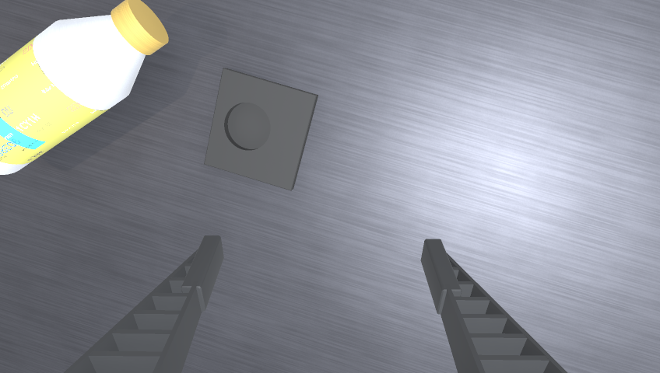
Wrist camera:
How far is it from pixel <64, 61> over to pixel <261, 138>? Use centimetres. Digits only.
12

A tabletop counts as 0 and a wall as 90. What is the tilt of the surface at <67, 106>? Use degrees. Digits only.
48

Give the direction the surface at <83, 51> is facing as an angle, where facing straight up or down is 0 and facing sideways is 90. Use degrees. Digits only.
26

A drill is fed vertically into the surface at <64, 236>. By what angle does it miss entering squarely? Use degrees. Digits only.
0

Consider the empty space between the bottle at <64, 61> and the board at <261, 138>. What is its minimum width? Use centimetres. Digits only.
3

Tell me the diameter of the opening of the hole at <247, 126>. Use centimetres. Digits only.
3

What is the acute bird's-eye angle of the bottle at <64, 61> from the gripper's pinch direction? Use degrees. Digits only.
31

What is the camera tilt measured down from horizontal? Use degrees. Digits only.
75

